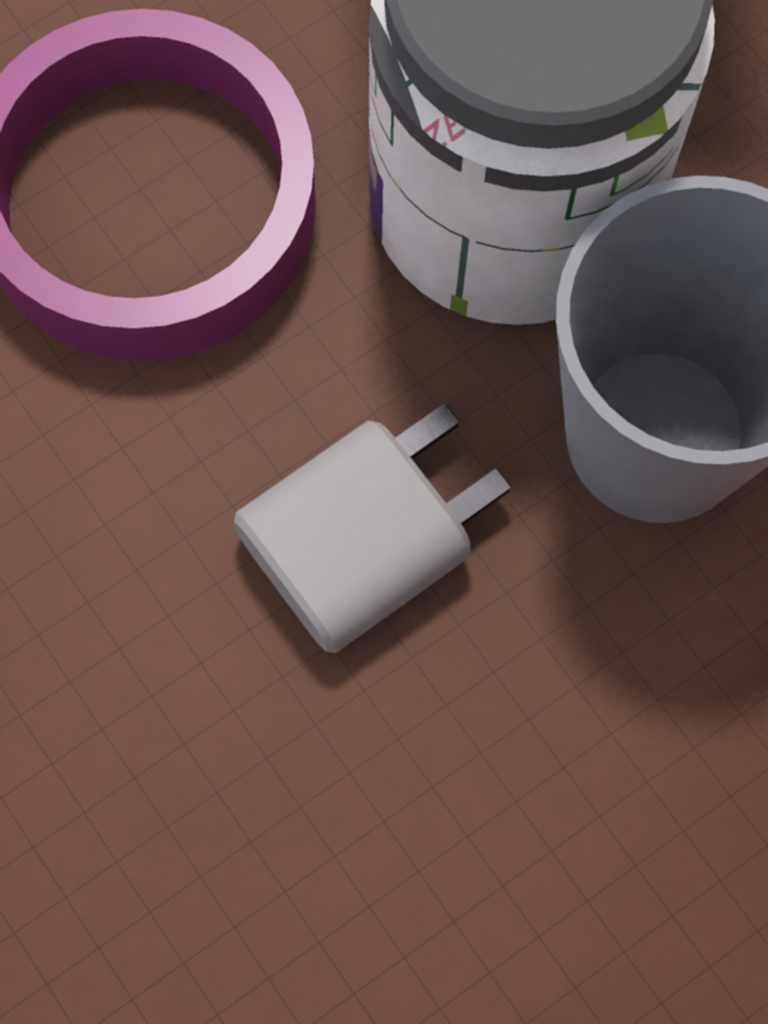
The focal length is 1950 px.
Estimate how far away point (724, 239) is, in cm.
46.7
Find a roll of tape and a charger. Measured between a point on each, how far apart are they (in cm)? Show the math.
Roll of tape: at (186, 61), depth ≈ 53.4 cm
Charger: at (362, 528), depth ≈ 48.8 cm
Difference across the image ≈ 13.6 cm
Depth difference = 53.4 - 48.8 = 4.6 cm
Total distance = sqrt(difference across the image^2 + depth difference^2) = sqrt(13.6^2 + 4.6^2) = 14.4 cm
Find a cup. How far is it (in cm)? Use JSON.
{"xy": [668, 347], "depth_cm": 51.8}
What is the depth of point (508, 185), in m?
0.443
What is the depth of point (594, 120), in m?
0.420
